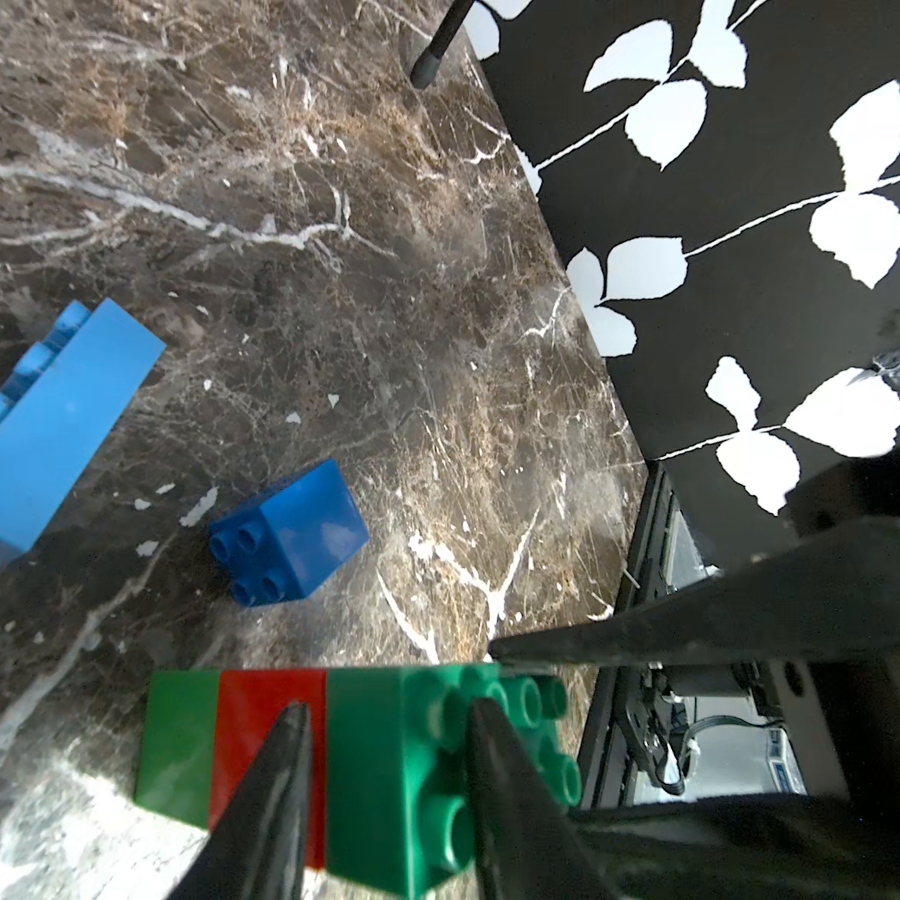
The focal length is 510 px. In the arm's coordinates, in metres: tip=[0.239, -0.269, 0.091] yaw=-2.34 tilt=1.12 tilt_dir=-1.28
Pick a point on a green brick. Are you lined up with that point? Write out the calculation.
Green brick: at (178, 748)
Going straight down, the gripper lands at: (379, 722)
Gap right in the picture ≈ -0.006 m
Gap up in the picture ≈ -0.008 m
Picture right, in the arm's axes = (cos(yaw), sin(yaw)) = (cos(-2.34), sin(-2.34)) = (-0.696, -0.718)
Picture up, in the arm's axes = (-sin(yaw), cos(yaw)) = (0.718, -0.696)
Move = gap right * picture right + gap up * picture up = -0.006 * (-0.696, -0.718) + (-0.008) * (0.718, -0.696) = (-0.002, 0.010) m
New position = tip + move = (0.239, -0.269) + (-0.002, 0.010) = (0.237, -0.259) m
Length of the move = sqrt((-0.002)^2 + 0.010^2) = 0.010 m
Lined up (within 0.02 m)? 0.010 < 0.02, so yes
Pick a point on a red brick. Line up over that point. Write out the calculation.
Red brick: at (264, 693)
Going straight down, the gripper lands at: (379, 722)
Gap right in the picture ≈ -0.006 m
Gap up in the picture ≈ 0.004 m
Picture right, in the arm's axes = (cos(yaw), sin(yaw)) = (cos(-2.34), sin(-2.34)) = (-0.696, -0.718)
Picture up, in the arm's axes = (-sin(yaw), cos(yaw)) = (0.718, -0.696)
Move = gap right * picture right + gap up * picture up = -0.006 * (-0.696, -0.718) + 0.004 * (0.718, -0.696) = (0.007, 0.002) m
New position = tip + move = (0.239, -0.269) + (0.007, 0.002) = (0.246, -0.267) m
Length of the move = sqrt(0.007^2 + 0.002^2) = 0.007 m
Lined up before the move (within 0.02 m)? 0.007 < 0.02, so yes
